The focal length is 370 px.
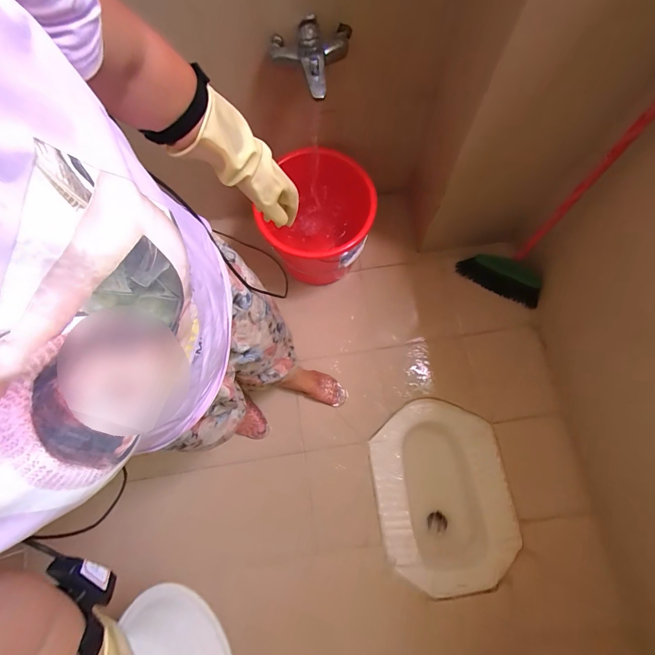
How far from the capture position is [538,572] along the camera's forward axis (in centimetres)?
111.7

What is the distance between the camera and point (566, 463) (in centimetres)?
115.3

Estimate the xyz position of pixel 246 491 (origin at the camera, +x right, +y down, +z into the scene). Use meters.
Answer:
(-0.265, 0.535, 1.191)

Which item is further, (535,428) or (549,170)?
(535,428)

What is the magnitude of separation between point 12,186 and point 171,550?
123.8cm

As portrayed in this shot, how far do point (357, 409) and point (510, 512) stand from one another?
1.879 feet

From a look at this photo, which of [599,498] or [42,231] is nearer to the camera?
[42,231]

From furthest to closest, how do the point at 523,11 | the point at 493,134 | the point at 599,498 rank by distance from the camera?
the point at 599,498
the point at 493,134
the point at 523,11

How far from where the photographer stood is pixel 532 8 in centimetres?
66.5

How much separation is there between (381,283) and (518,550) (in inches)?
37.32

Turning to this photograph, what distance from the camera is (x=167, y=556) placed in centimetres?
109.1

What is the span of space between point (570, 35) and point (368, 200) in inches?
21.53

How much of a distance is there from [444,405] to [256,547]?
29.43 inches

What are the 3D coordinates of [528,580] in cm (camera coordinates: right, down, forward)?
(61.1, 77.2, 111.3)

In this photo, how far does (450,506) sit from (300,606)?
1.914 ft

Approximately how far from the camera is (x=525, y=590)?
1101mm

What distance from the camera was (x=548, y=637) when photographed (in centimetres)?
102.6

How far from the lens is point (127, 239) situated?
0.198 m

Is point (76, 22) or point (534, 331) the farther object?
point (534, 331)

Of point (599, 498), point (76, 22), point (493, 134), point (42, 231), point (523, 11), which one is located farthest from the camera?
point (599, 498)

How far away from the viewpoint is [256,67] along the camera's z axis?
0.854 metres

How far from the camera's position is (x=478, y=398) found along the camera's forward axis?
122.8 centimetres

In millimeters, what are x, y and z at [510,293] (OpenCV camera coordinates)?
(632, -116, 1262)
